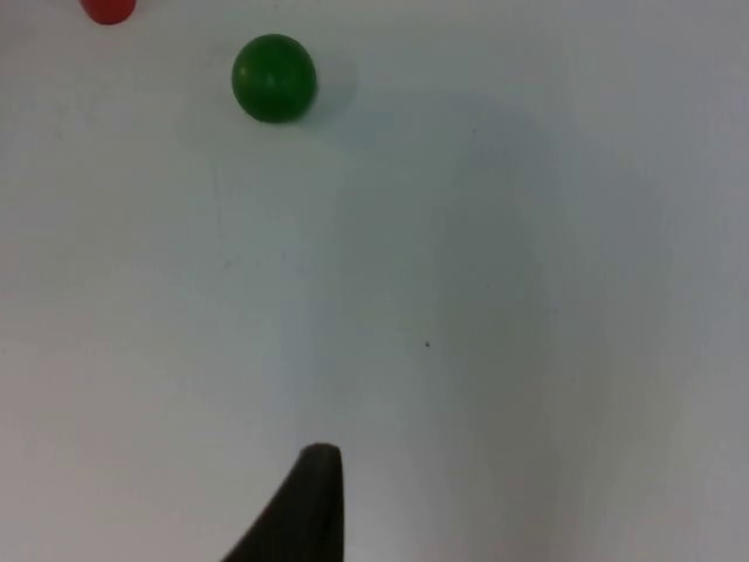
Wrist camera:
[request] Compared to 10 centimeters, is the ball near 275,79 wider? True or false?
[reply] false
